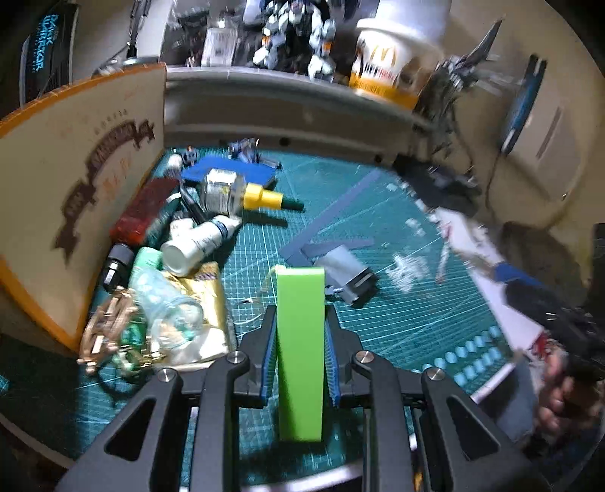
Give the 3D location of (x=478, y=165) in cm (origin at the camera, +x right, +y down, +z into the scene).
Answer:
(69.8, -35.1, 67.8)

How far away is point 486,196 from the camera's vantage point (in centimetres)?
82.3

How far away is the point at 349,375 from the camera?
7.3 cm

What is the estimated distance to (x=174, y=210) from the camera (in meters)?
0.211

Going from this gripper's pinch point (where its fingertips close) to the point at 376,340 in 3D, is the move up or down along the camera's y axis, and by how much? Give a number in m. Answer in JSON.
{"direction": "down", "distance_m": 0.036}

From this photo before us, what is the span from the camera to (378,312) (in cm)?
19.9

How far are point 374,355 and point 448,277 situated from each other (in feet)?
0.793

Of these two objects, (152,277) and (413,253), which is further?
(413,253)

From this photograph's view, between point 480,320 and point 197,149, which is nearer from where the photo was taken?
point 480,320

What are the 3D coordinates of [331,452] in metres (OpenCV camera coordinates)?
(0.019, 0.127, 0.109)

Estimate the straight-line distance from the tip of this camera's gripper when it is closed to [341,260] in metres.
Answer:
0.097

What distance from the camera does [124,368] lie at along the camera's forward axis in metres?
0.103

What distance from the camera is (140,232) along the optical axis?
154mm

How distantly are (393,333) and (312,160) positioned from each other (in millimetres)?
325

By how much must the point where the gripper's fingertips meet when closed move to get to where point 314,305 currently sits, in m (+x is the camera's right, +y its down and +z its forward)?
(0.006, -0.012, -0.029)

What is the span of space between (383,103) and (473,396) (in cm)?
43.1

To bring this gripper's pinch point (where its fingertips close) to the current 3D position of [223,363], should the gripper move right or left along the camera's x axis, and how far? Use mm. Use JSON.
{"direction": "left", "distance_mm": 28}

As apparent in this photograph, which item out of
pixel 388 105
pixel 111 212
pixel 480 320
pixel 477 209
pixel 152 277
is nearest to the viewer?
pixel 152 277

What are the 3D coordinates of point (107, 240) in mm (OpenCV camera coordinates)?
(-181, -13, 161)

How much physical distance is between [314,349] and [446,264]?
26.7 cm

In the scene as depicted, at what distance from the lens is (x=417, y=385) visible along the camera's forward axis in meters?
0.066

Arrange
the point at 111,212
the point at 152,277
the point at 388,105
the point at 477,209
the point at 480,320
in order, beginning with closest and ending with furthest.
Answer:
the point at 152,277
the point at 111,212
the point at 480,320
the point at 388,105
the point at 477,209

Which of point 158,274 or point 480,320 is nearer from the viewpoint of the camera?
point 158,274

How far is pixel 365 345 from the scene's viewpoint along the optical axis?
172 millimetres

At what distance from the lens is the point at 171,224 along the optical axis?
0.199 meters

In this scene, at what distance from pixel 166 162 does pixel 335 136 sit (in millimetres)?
344

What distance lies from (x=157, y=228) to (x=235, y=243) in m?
0.076
